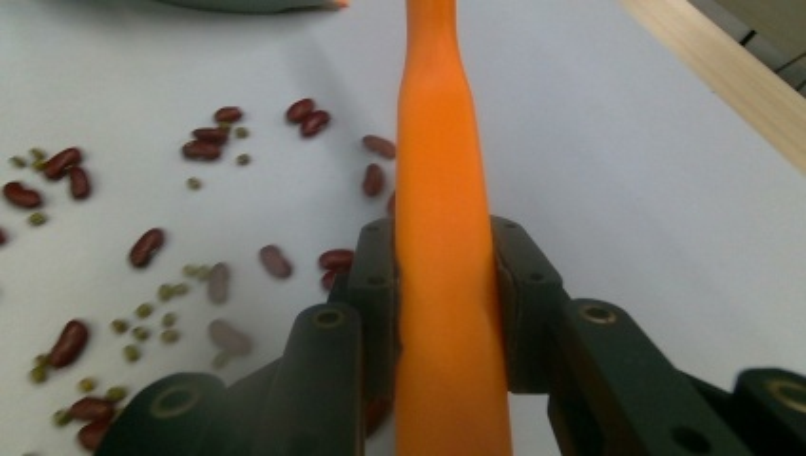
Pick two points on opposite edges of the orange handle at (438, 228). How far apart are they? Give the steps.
Physical size ≈ 2.0 cm
Edge pixels: (396, 228), (489, 228)
Apparent size = 489 − 396 = 93 px
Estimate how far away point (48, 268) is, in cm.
14.2
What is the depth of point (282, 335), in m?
0.14
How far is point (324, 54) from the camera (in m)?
0.21
